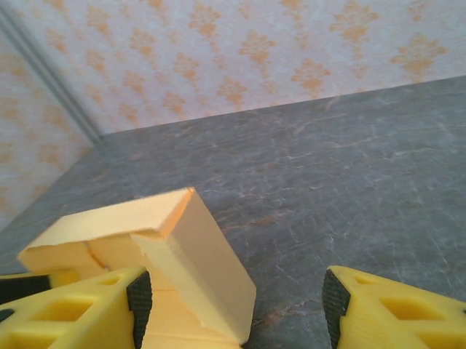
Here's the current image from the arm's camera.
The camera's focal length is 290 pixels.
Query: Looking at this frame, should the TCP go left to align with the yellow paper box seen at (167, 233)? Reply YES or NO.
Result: YES
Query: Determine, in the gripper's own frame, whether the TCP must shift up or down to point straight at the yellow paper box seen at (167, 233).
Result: down
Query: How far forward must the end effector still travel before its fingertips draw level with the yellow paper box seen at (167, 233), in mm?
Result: 52 mm
